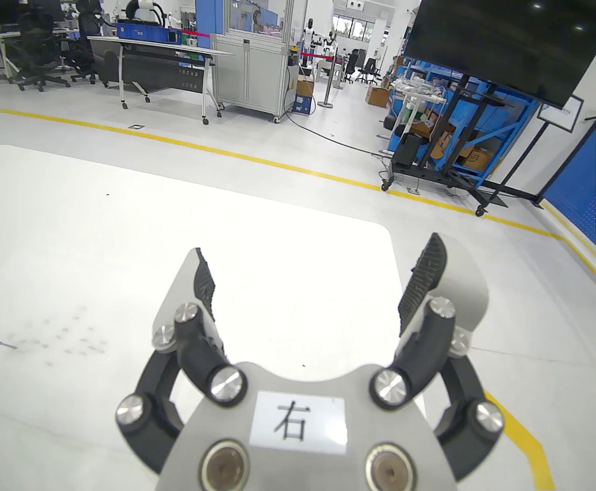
**What's the distance from my viewpoint to point column 107, row 445?**
0.6 feet.

**Which is further into the scene, point column 477, row 251 or point column 530, row 125?**
Point column 530, row 125.

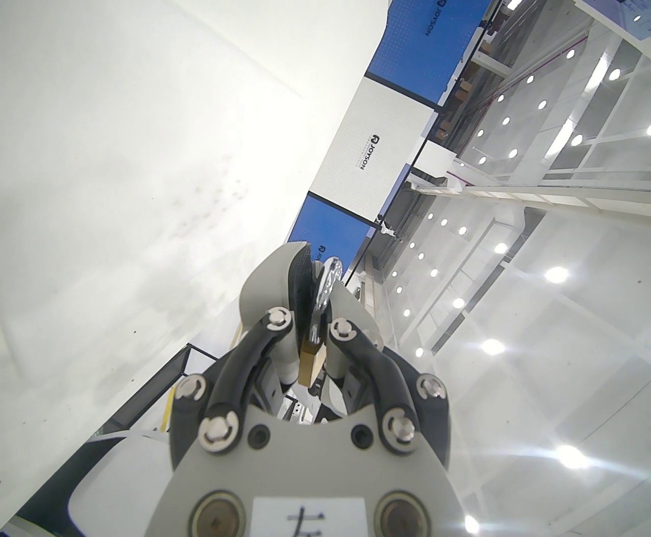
**What's the distance from my viewpoint to point column 504, row 484?**
17.8 feet.

**Which is further into the scene, point column 574, row 416 or point column 540, row 234?**
Point column 540, row 234.

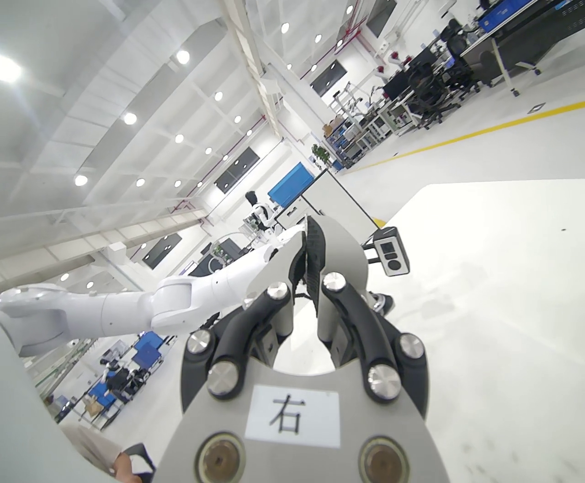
**What's the distance from my viewpoint to point column 242, row 164?**
22.1 feet.

**Which is further into the scene, point column 136, row 174 or point column 428, row 281?**
Point column 136, row 174.

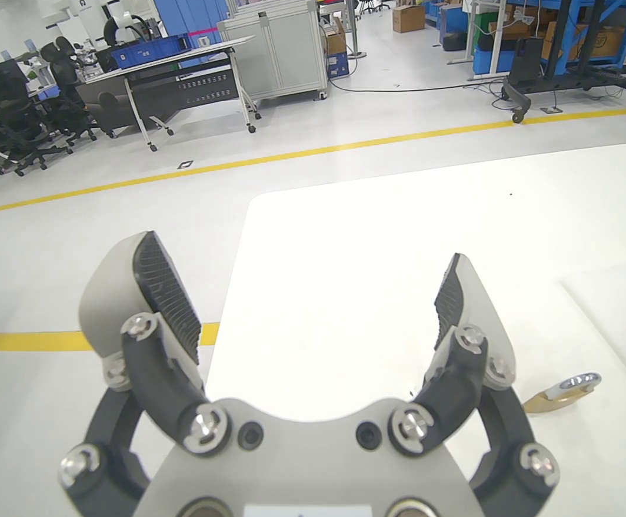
**What's the distance from my viewpoint to point column 181, row 136?**
9.5 feet.

**Which is further into the scene, point column 280, row 32 or point column 200, row 131?**
Point column 200, row 131.

